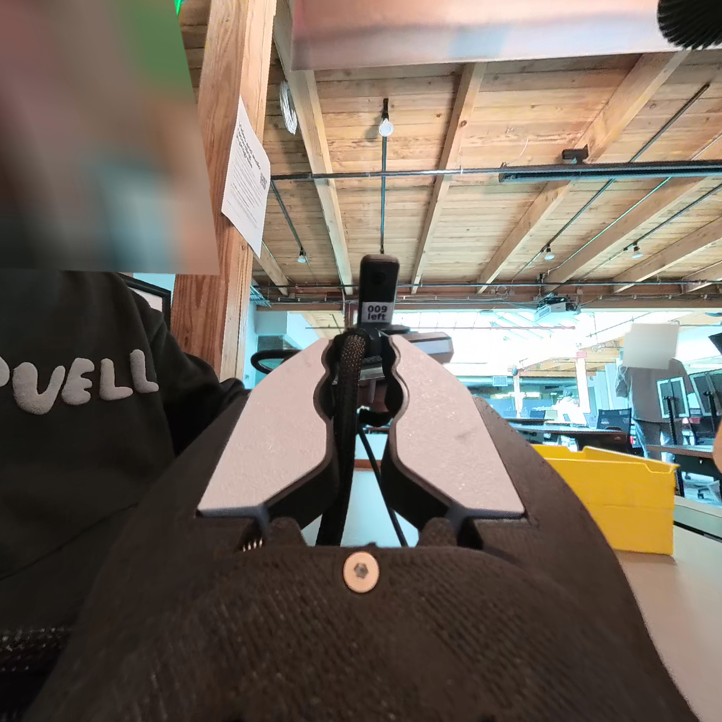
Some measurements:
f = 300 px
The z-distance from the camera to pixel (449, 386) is 0.10 meters.
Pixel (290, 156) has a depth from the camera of 3.06 meters.
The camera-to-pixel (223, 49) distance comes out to 1.09 meters.
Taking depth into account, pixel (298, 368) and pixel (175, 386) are 0.35 meters apart.
